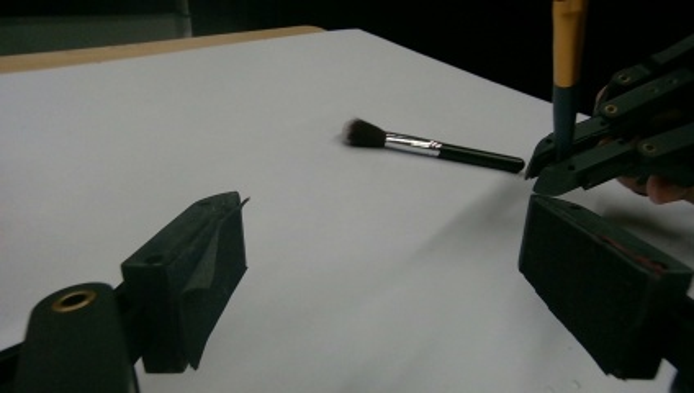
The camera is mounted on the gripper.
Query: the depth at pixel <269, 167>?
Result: 0.250 meters
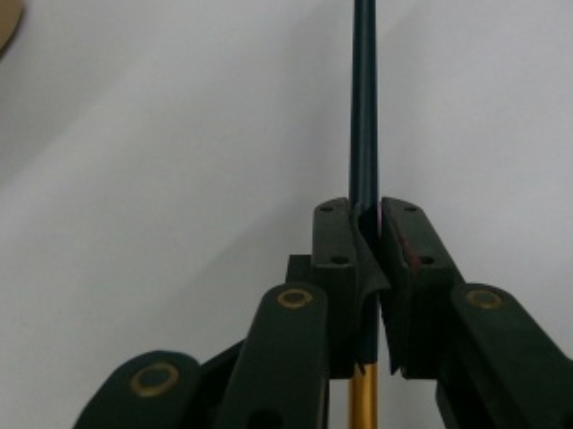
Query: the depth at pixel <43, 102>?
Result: 0.149 meters
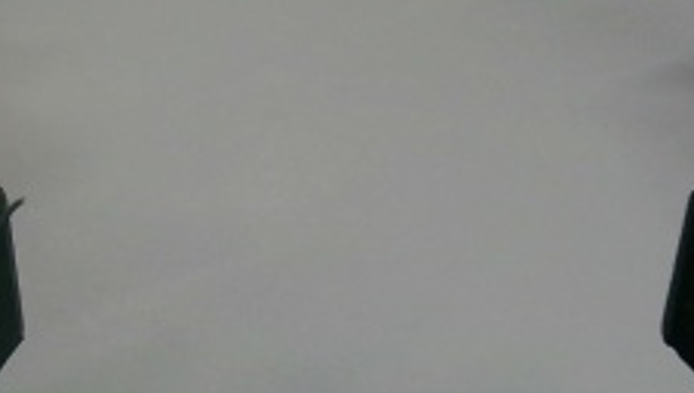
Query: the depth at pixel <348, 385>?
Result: 0.179 meters
